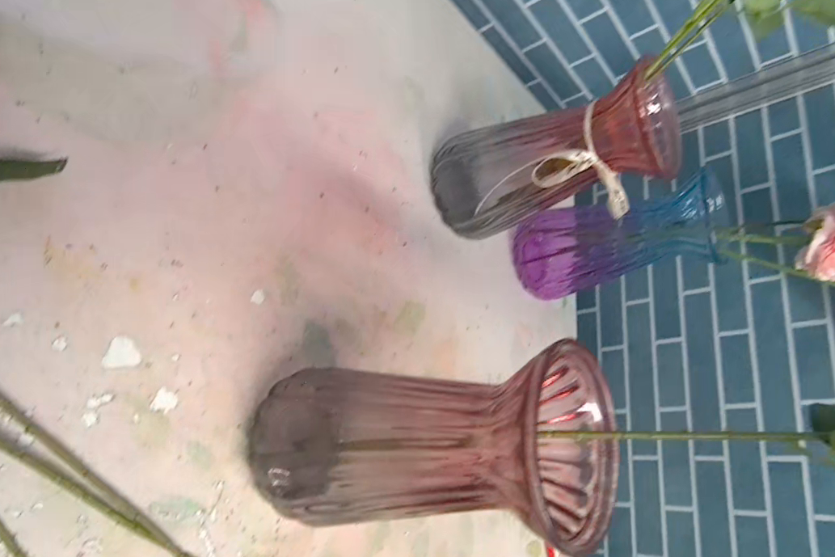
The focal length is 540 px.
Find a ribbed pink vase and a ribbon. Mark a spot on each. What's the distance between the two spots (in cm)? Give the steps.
Ribbed pink vase: pixel (363, 445), depth ≈ 31.4 cm
Ribbon: pixel (584, 162), depth ≈ 47.0 cm
Gap in the image plane ≈ 26.7 cm
Depth gap = 47.0 - 31.4 = 15.6 cm
Distance = √(gap in the image plane² + depth gap²) = √(26.7² + 15.6²) = 30.9 cm
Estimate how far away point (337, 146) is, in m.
0.47
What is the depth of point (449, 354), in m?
0.56
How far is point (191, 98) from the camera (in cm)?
36.8
